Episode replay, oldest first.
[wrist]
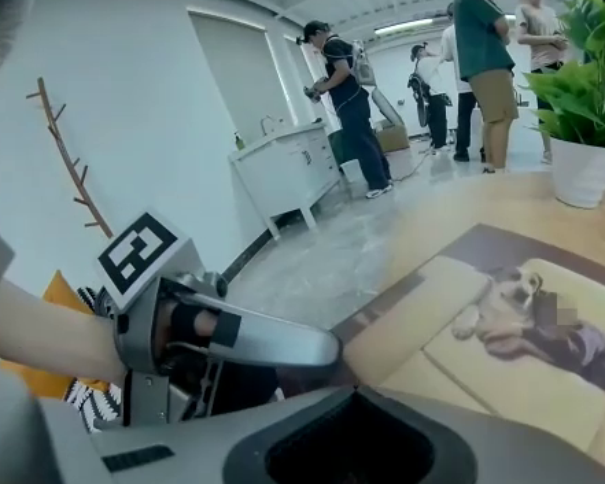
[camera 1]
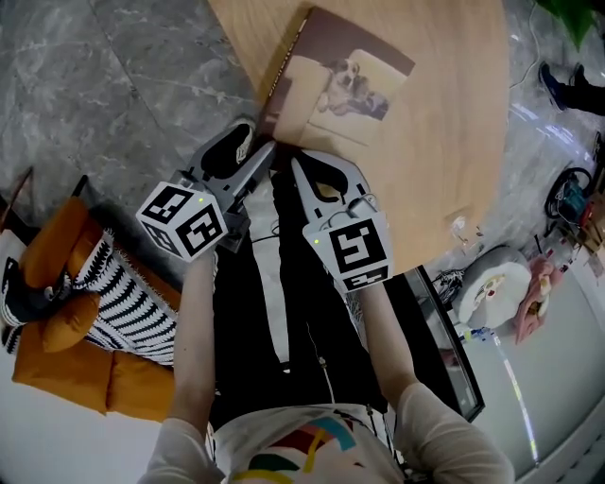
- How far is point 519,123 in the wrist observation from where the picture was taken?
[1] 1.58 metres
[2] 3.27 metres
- [1] 1.58 metres
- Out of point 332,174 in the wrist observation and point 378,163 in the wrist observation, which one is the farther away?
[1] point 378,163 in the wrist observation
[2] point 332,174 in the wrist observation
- [2] point 332,174 in the wrist observation
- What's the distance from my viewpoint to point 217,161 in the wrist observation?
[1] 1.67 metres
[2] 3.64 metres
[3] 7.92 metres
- [1] 1.67 metres
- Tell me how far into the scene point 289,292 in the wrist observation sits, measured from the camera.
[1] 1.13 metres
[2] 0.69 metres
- [1] 1.13 metres
